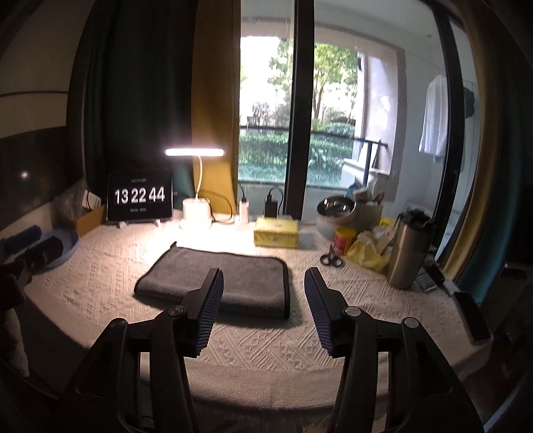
Query: Where along the depth axis is the tablet clock, counting from the camera, in meters? Digits only.
Result: 0.611
Query: The yellow tissue box width, in meters? Digits only.
Result: 0.118
Query: what depth is the white desk lamp at
Measure in meters. Digits only.
Result: 0.638
Query: How far into the scene is the yellow tissue box, counting from the camera, in meters? Digits only.
Result: 0.538
